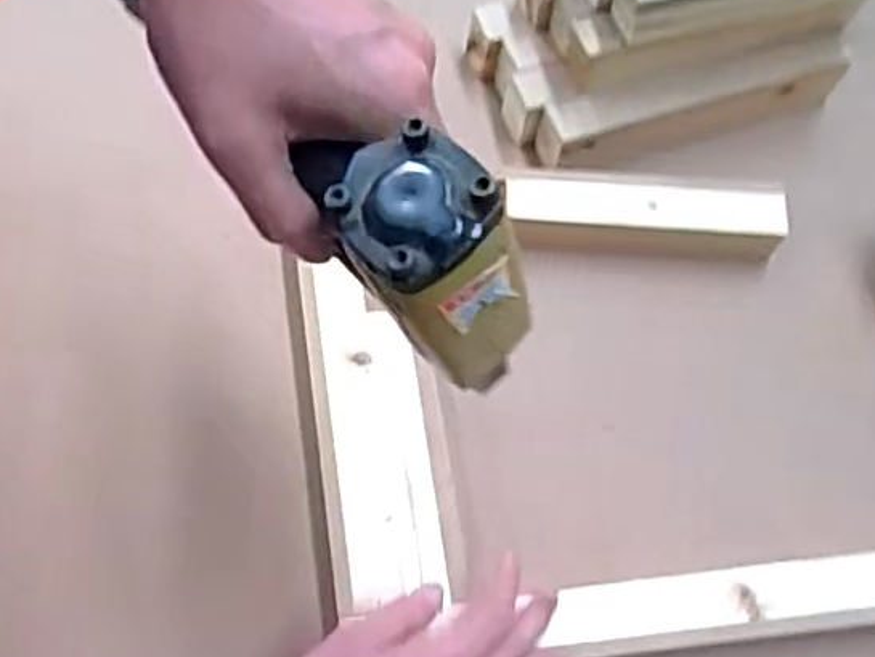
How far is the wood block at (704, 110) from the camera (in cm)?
65.8
